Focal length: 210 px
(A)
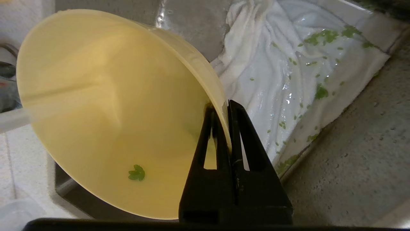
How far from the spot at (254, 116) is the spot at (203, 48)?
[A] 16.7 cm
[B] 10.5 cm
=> [A] 16.7 cm
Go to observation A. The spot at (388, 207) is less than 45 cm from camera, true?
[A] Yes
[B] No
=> [A] Yes
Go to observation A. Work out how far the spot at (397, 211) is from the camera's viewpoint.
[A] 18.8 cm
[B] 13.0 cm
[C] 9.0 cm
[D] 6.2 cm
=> [A] 18.8 cm
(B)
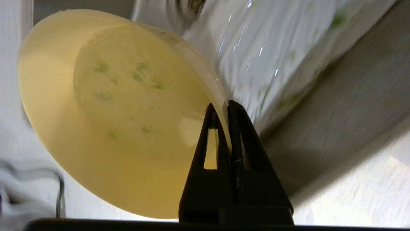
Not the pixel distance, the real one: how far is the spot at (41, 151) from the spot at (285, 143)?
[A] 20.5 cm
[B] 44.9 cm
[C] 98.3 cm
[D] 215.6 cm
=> [B] 44.9 cm
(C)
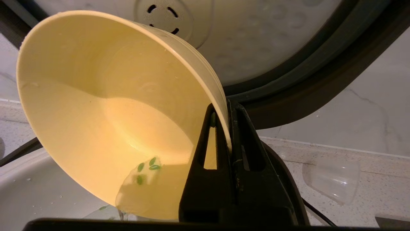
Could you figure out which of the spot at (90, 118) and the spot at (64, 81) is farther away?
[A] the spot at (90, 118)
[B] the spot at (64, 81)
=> [A] the spot at (90, 118)
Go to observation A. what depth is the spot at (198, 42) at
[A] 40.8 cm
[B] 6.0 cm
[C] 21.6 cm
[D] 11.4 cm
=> [A] 40.8 cm
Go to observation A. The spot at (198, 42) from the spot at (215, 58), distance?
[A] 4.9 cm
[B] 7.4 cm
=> [A] 4.9 cm
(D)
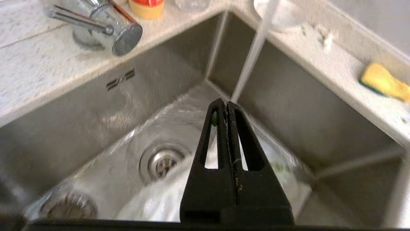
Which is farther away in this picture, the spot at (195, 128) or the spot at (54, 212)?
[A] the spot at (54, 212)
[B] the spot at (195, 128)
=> [B] the spot at (195, 128)
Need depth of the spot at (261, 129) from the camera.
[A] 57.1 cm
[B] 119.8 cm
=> [A] 57.1 cm
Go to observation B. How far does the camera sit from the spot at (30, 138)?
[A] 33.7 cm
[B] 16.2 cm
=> [A] 33.7 cm
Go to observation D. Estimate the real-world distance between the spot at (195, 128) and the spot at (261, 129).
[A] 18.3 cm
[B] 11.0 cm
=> [A] 18.3 cm
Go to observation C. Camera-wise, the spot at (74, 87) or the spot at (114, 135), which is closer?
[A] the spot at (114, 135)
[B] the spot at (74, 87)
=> [B] the spot at (74, 87)
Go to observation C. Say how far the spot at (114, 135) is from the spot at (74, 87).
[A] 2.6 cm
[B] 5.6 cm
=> [B] 5.6 cm
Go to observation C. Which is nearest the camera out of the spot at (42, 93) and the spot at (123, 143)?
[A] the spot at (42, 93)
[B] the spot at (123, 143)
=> [A] the spot at (42, 93)
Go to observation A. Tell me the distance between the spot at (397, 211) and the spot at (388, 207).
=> 1.0 cm
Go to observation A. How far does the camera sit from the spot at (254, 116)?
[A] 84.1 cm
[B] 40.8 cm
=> [B] 40.8 cm
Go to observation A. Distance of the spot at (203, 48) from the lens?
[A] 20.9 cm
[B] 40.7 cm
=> [B] 40.7 cm
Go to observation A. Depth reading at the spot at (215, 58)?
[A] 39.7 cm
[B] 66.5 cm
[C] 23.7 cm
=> [A] 39.7 cm
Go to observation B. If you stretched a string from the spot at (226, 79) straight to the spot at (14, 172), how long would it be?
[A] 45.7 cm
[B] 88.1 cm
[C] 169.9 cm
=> [A] 45.7 cm
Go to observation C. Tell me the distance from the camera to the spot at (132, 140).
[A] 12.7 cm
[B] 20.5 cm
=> [B] 20.5 cm
